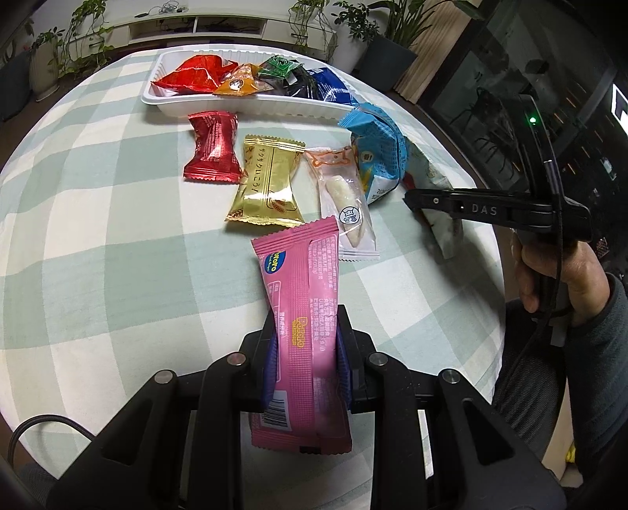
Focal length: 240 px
camera to the gold packet located at (267,181) distance pls
Answer in a sentence. Answer: From the look of it, the gold packet located at (267,181) is 18 centimeters from the camera.
camera to the red packet located at (214,147) distance pls
Answer in a sentence. Answer: From the look of it, the red packet located at (214,147) is 18 centimeters from the camera.
camera to the white packet located at (444,232) distance pls
Answer in a sentence. Answer: From the look of it, the white packet located at (444,232) is 22 centimeters from the camera.
camera to the pink snack packet located at (302,283) distance pls
Answer in a sentence. Answer: From the look of it, the pink snack packet located at (302,283) is 11 centimeters from the camera.
camera to the spot at (260,349) distance pls
Answer in a sentence. Answer: From the look of it, the spot at (260,349) is 8 centimeters from the camera.
camera to the spot at (247,281) distance pls
Answer in a sentence. Answer: From the look of it, the spot at (247,281) is 15 centimeters from the camera.
Ranking the spot at (493,263) and the spot at (142,290) by distance from the camera, which comes out farther? Answer in a sentence. Answer: Between the spot at (493,263) and the spot at (142,290), the more distant from the lens is the spot at (493,263).
